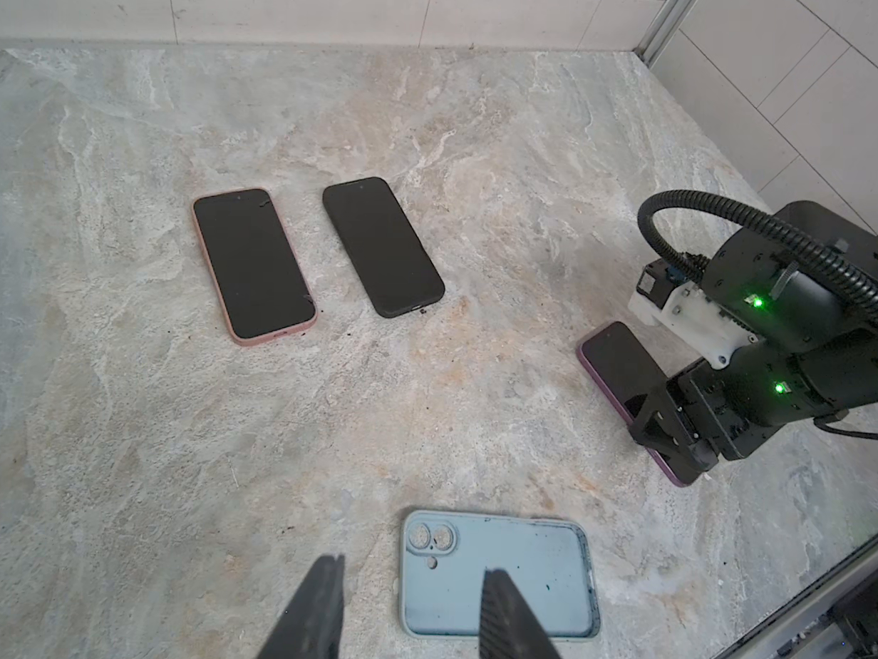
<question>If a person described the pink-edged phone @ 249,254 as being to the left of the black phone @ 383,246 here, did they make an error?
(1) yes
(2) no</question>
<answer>(2) no</answer>
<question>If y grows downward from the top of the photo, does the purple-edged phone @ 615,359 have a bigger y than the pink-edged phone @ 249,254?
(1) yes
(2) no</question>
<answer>(1) yes</answer>
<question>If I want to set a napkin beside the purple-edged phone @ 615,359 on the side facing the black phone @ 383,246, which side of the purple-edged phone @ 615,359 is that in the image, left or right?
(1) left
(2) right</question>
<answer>(1) left</answer>
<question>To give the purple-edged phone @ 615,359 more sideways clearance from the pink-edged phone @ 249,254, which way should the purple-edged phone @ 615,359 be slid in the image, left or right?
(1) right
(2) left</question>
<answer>(1) right</answer>
